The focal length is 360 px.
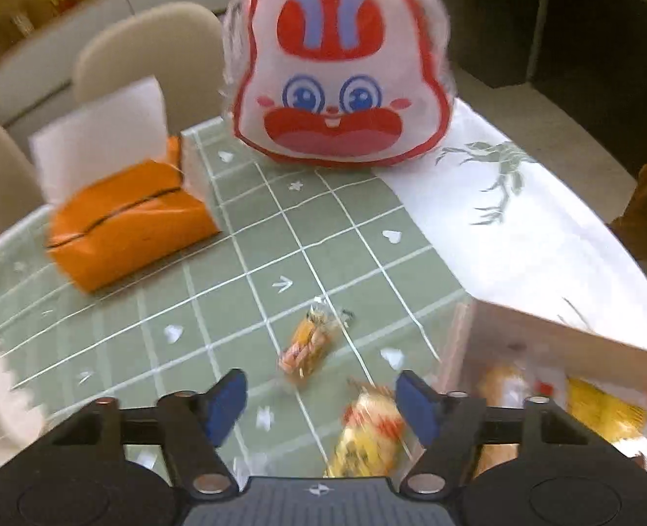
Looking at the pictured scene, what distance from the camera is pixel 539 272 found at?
272 millimetres

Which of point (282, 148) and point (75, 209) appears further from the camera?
point (282, 148)

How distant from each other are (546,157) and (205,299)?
5.859ft

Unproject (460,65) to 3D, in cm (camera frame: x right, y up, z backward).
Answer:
(87.6, 129.1, -198.8)

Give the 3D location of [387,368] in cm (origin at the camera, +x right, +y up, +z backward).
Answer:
(4.6, -7.5, -24.8)

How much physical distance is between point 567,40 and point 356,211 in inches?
81.14

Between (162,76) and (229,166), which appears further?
(162,76)

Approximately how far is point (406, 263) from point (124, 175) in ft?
0.83

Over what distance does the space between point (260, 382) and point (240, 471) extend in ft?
0.22

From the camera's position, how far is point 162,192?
29.3 cm

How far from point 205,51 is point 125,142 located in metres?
0.55

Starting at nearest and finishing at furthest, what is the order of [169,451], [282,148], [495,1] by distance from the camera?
1. [169,451]
2. [282,148]
3. [495,1]

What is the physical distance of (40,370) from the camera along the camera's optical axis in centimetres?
27.2

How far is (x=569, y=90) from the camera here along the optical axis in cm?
156.8

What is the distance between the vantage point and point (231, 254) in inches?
12.53

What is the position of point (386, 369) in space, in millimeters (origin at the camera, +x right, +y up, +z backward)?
(45, -75, -248)

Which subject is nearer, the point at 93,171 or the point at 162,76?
the point at 93,171

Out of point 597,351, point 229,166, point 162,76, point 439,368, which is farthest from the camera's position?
point 162,76

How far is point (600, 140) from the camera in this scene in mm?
1513

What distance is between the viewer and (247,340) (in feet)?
0.89

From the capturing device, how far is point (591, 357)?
0.19 meters

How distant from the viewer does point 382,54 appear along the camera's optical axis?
0.26 metres

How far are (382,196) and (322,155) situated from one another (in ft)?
0.23
